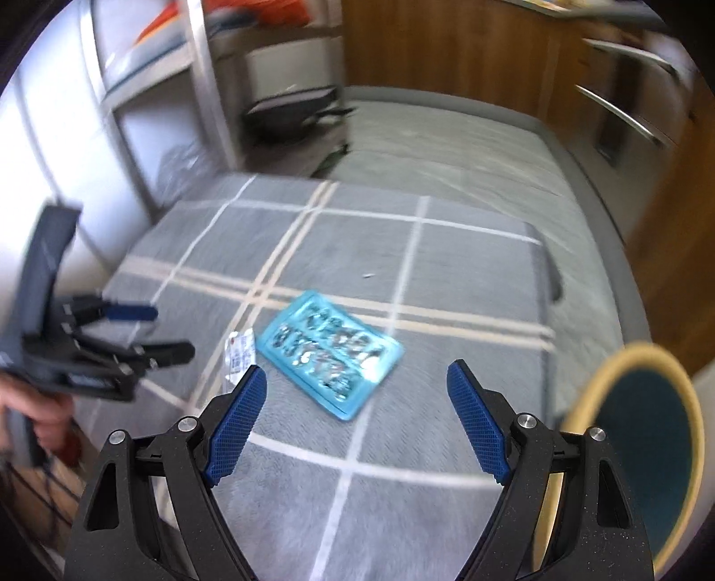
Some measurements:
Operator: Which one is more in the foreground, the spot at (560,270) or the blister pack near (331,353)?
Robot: blister pack near (331,353)
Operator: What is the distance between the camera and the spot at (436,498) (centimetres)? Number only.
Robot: 13.5
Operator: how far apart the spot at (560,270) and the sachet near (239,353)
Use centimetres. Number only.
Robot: 68.0
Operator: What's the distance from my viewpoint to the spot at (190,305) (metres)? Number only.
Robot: 0.237
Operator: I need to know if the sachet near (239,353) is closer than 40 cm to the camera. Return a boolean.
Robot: True
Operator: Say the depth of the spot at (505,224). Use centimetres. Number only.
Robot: 27.9
